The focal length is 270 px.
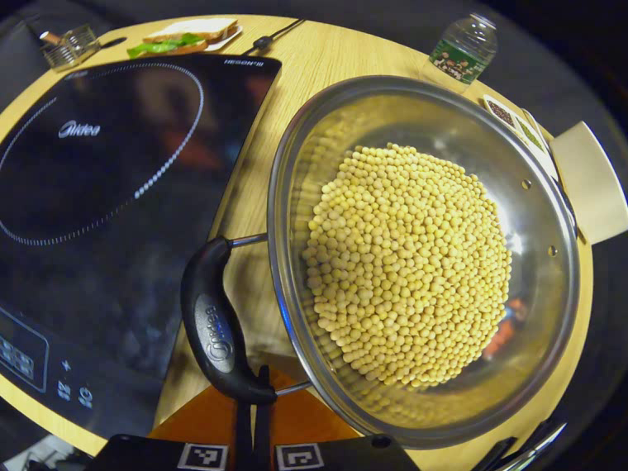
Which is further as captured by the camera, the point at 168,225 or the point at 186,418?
the point at 168,225

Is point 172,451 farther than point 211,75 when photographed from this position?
No

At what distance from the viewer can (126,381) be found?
0.096 m

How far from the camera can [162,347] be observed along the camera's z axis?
11.0cm

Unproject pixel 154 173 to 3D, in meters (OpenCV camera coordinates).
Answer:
(-0.096, -0.047, 0.140)

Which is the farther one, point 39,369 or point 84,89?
point 84,89

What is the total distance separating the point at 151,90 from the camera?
15.6 centimetres

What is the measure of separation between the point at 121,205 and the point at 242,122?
102 mm

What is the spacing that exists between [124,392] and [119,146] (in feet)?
0.605

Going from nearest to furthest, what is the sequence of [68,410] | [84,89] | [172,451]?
[172,451], [68,410], [84,89]

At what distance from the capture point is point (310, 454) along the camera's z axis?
0.057 metres

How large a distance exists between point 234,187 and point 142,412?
18.4cm

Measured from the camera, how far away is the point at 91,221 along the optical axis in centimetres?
12.0

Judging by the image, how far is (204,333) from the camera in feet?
0.286

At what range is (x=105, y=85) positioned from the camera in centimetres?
14.9

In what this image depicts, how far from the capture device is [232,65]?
0.579 feet

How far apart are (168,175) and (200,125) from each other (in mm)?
49

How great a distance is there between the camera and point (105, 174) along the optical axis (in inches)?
5.16

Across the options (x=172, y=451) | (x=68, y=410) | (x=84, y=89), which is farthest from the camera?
(x=84, y=89)

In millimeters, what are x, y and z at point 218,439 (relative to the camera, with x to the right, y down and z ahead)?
(-29, 84, 64)

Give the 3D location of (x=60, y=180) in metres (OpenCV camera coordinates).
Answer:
(-0.174, -0.054, 0.120)

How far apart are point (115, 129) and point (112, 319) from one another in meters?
0.156

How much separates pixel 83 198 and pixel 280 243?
13.9cm
